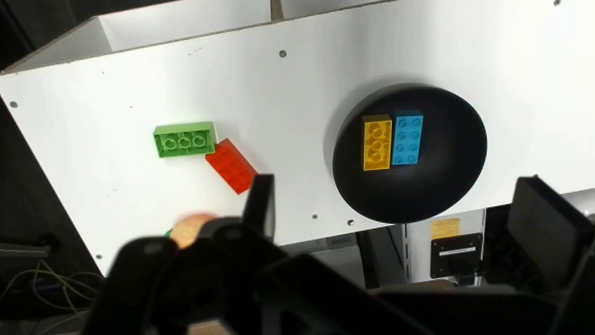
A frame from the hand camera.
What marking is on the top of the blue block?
rows of round studs
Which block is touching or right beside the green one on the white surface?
the red block
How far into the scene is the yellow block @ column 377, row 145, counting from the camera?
52.1 cm
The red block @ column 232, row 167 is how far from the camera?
52.2 cm
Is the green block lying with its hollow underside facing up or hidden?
The green block is lying with its hollow underside showing.
